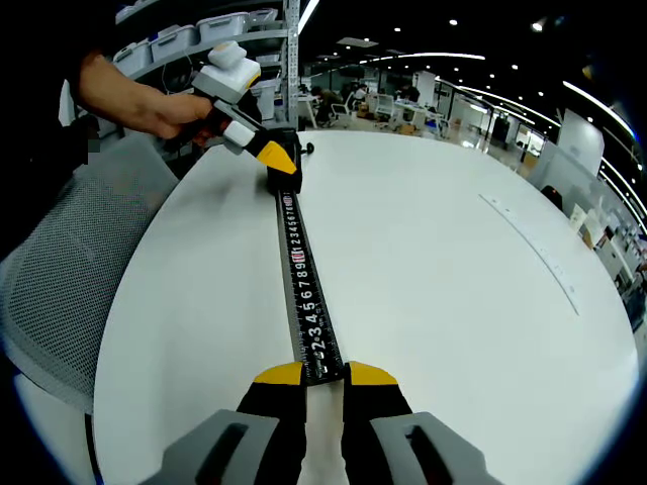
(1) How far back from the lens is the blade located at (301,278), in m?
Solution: Estimated at 0.160 metres.
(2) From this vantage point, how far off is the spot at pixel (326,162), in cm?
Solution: That's 36.8 centimetres.
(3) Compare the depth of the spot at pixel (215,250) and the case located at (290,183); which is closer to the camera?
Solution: Looks like the spot at pixel (215,250).
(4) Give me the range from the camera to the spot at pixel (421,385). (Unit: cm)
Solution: Roughly 11.6 centimetres from the viewpoint.
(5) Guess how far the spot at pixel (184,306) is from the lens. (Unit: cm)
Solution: The depth is 14.8 centimetres.
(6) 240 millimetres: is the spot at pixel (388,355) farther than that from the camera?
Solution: No.
